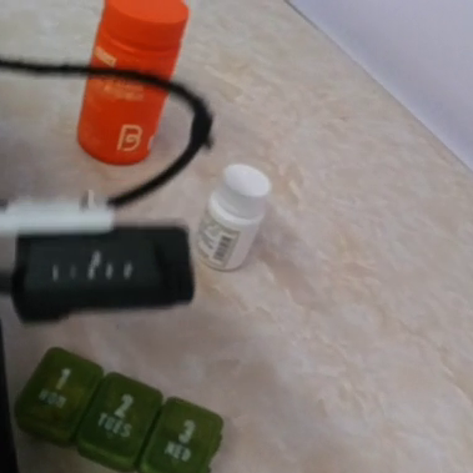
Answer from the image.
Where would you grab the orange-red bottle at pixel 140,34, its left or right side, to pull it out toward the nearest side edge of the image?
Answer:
Left.
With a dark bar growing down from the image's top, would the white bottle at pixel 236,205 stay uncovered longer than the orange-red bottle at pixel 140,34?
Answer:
Yes.
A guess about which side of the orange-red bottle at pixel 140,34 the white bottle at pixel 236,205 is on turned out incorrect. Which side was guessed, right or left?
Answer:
Left.
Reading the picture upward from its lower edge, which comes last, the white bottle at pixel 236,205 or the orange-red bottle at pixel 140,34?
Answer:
The orange-red bottle.
